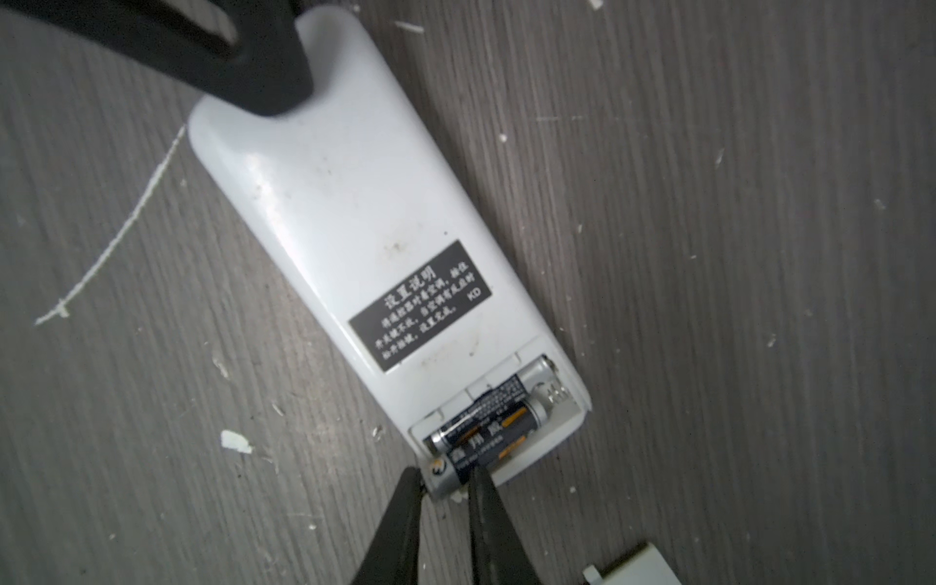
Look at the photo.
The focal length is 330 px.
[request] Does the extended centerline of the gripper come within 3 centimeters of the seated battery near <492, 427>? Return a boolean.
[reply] true
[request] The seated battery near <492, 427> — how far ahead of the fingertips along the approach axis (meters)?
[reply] It's 0.008 meters.
